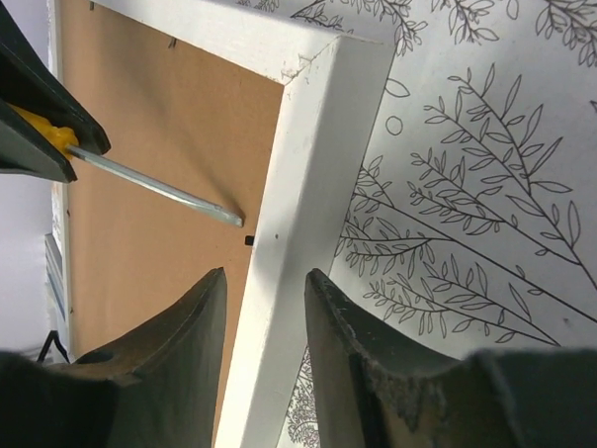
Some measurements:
Is pixel x=56, y=205 nearer to the camera than pixel x=74, y=315, or the other way round? -> pixel x=74, y=315
which is nearer, pixel x=359, y=87 or pixel x=238, y=151 -> pixel x=359, y=87
what depth is pixel x=517, y=25 at
In metres, please. No need to be exact. -> approximately 0.11 m
